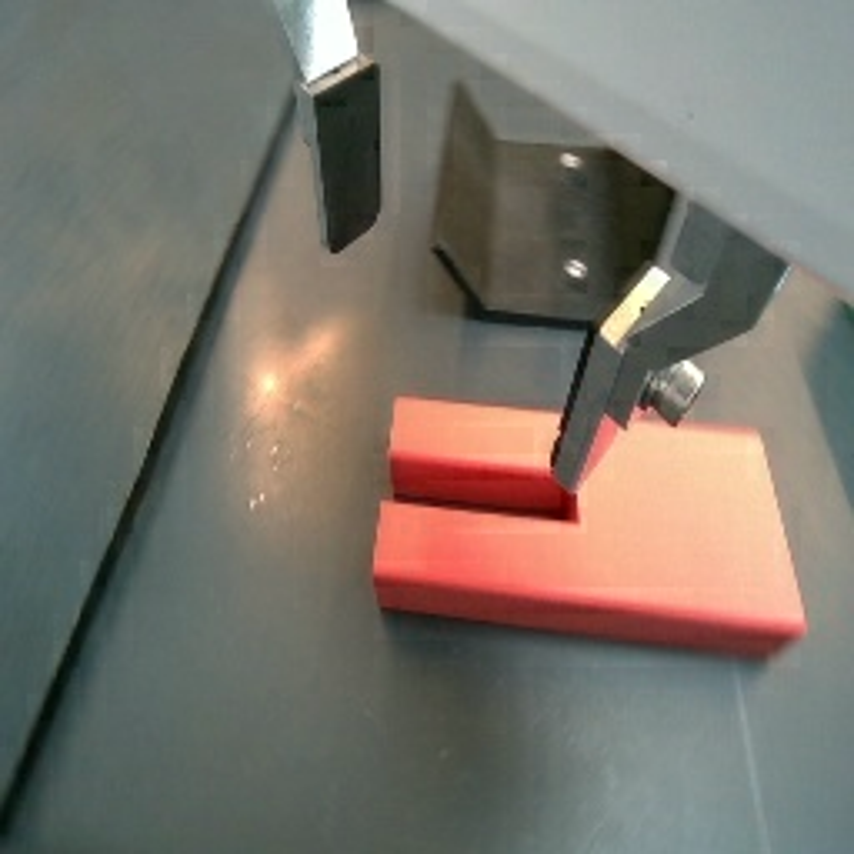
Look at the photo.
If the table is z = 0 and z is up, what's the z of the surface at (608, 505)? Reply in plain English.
It's 24 mm up.
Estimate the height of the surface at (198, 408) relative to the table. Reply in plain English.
Its height is 0 mm.
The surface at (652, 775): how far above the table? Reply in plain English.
Its height is 0 mm.
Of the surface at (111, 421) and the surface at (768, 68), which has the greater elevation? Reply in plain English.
It's the surface at (768, 68).
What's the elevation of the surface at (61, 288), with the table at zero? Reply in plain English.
Its height is 48 mm.
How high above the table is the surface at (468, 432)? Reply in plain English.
Its height is 24 mm.
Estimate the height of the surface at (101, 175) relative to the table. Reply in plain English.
Its height is 54 mm.
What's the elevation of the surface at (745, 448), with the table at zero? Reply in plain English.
Its height is 24 mm.
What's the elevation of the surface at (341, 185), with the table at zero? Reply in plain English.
It's 111 mm up.
